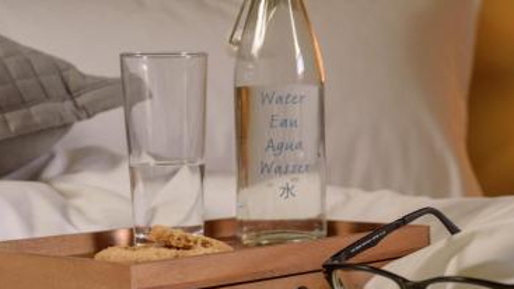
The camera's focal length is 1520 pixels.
real length of the drinking glass located at (x=165, y=139)? (Unit: cm) Format: JSON
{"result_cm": 12.6}

How wide is the drinking glass located at (x=165, y=139), for grasping purposes? (Unit: cm) Format: JSON
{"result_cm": 5.6}

What's the depth of the drinking glass located at (x=165, y=139) in this frame? (Unit: cm) Format: JSON
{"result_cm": 111.5}

